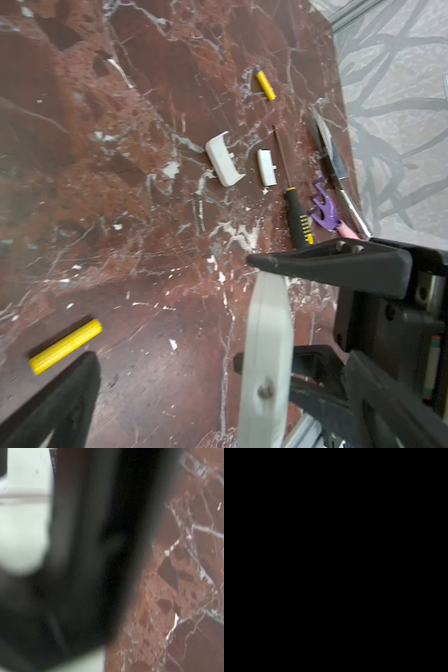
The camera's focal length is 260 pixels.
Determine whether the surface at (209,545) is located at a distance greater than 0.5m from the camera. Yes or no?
no

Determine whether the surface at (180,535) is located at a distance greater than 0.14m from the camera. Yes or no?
yes

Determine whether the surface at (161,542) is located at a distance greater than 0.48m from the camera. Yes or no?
no

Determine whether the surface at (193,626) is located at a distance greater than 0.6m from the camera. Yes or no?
no

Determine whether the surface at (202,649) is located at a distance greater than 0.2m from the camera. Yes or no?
yes

